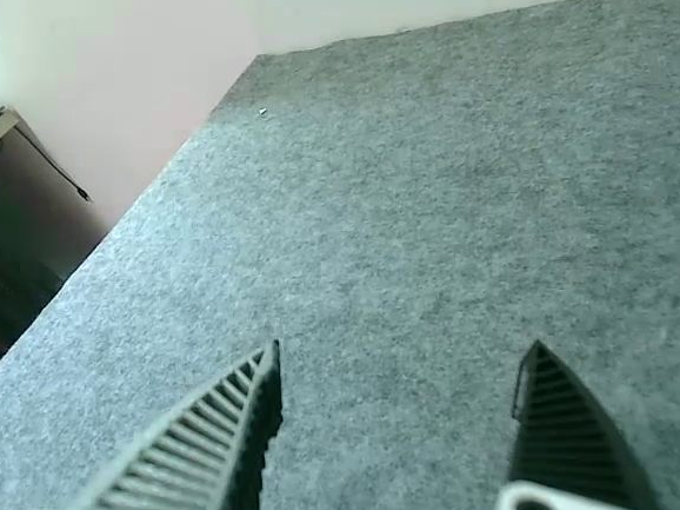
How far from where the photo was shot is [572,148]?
30.4 cm

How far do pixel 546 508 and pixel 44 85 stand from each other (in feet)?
2.815

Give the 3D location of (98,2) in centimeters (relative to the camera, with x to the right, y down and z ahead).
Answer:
(-27.1, -28.2, 60.0)

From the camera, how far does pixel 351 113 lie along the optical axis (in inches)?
16.36

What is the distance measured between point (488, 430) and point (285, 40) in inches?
17.65

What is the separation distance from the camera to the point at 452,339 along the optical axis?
25.0cm

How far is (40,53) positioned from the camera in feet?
2.309

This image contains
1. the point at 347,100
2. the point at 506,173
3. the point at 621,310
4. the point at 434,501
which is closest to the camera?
the point at 434,501

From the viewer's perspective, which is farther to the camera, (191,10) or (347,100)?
(191,10)

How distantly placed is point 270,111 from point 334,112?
0.242 feet

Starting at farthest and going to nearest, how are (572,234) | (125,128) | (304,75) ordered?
(125,128) > (304,75) > (572,234)

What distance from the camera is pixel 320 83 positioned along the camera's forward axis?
46.9 cm

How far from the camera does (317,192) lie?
14.38 inches

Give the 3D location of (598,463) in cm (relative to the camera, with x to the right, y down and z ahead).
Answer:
(4.1, 3.3, 8.4)

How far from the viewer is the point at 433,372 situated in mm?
242

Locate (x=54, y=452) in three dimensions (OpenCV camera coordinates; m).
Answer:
(-0.161, 0.112, 0.299)

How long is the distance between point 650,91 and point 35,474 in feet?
1.349

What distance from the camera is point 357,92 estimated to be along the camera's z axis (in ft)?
1.422

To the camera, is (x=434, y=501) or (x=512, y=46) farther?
(x=512, y=46)

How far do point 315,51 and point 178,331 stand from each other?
12.46 inches

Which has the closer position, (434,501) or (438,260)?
(434,501)

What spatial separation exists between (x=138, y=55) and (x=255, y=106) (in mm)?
243

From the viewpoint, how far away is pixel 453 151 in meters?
0.340
